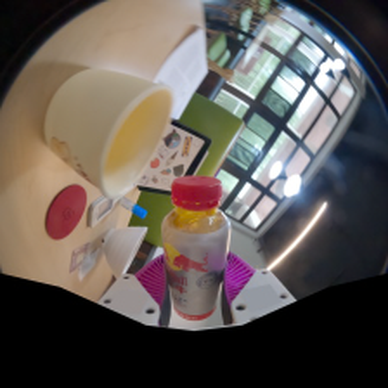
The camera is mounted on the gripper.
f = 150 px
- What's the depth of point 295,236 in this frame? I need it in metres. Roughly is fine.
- About 2.37 meters.
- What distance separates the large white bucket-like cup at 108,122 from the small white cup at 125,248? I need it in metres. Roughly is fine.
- About 0.35 meters.
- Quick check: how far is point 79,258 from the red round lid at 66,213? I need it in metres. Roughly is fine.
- About 0.16 meters.
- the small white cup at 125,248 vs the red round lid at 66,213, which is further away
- The small white cup.
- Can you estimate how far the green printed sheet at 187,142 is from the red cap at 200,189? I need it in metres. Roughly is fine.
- About 0.41 meters.
